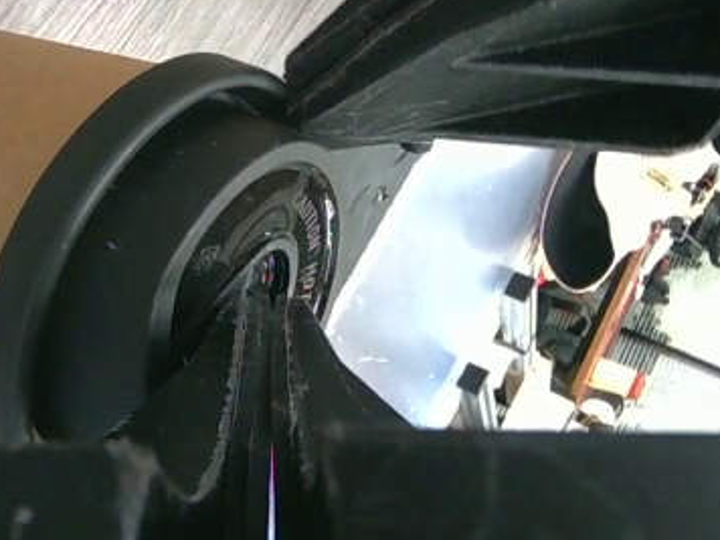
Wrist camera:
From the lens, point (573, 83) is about 16 centimeters away.
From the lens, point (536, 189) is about 83 centimeters away.
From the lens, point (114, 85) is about 12 centimeters away.
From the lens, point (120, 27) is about 23 centimeters away.
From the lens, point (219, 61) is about 13 centimeters away.
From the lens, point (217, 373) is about 10 centimeters away.
